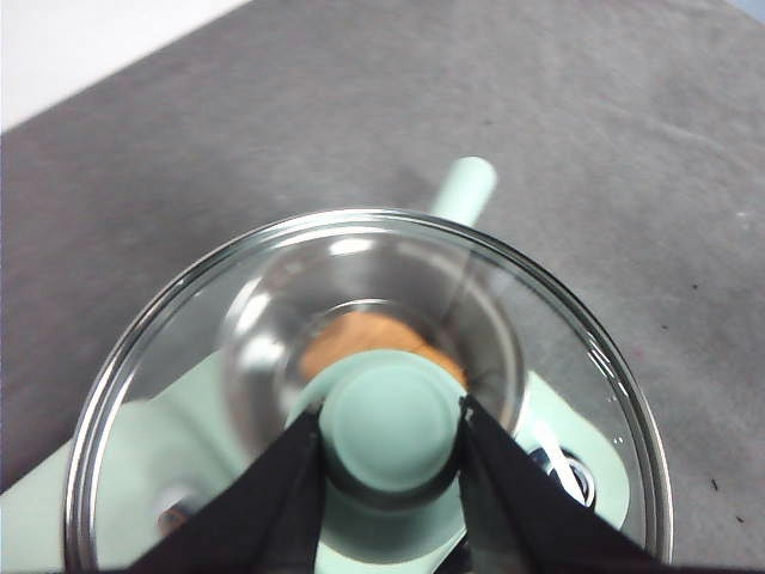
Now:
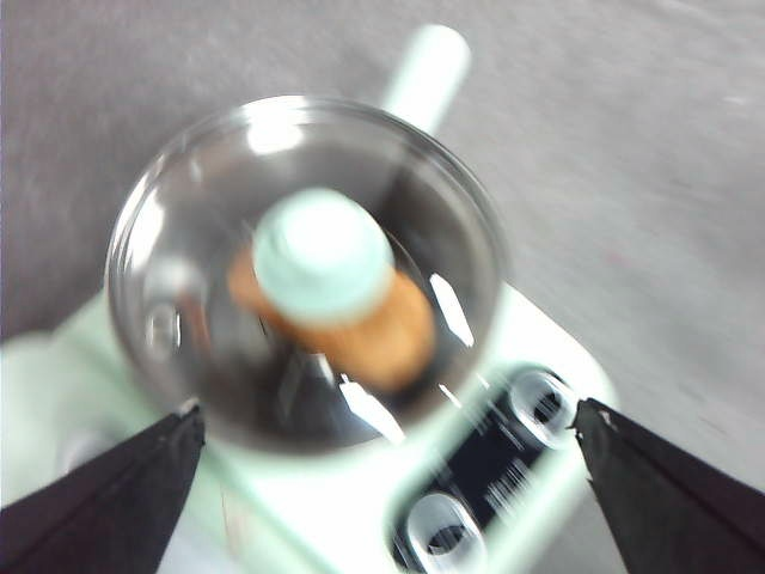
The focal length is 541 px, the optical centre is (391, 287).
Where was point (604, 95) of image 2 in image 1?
[621, 208]
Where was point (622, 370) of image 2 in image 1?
hidden
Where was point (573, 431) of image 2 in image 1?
[596, 508]
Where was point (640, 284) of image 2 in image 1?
[658, 377]
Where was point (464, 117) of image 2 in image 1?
[497, 225]
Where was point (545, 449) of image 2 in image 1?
hidden
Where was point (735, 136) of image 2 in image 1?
[743, 247]
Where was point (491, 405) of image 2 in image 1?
hidden
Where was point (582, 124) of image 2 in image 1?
[602, 233]
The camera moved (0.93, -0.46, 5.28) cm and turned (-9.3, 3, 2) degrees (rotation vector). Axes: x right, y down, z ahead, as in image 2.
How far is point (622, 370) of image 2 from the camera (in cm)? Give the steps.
Match in image 1: hidden, so can't triangulate
Depth by eye ≈ 37.6 cm
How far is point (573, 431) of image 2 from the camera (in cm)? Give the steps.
Match in image 1: (596, 508)
Lens distortion: small
With the camera's turn undone = (596, 508) rotated by (9.3, -3, -2) degrees = (561, 402)
Disparity in y = 402 - 431 = -29 px
Pixels from centre = 402 - 287 = 115 px
Depth = (focal length * move down - pixels from centre * move ahead) / disparity = (541 * (-0.46) - 115 * 5.28) / (-29) = (-248.86 - 607.2) / (-29) = -856.06 / (-29) = 29.5 cm
